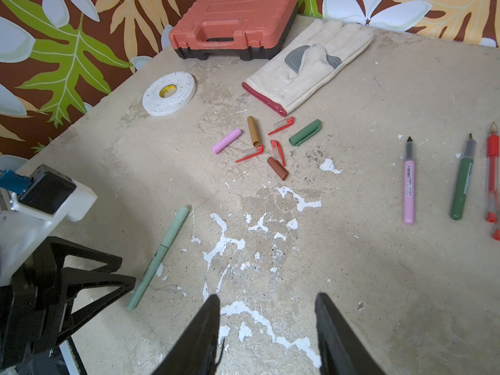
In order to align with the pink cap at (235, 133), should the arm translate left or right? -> left
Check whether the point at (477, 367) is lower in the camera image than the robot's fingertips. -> yes
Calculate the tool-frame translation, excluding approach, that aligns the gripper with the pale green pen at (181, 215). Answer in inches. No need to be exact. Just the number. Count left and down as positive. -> (+5, +3)
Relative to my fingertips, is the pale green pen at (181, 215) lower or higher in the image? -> higher
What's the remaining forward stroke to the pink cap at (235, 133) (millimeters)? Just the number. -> 300
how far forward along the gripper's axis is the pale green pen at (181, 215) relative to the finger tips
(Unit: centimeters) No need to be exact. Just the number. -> 20
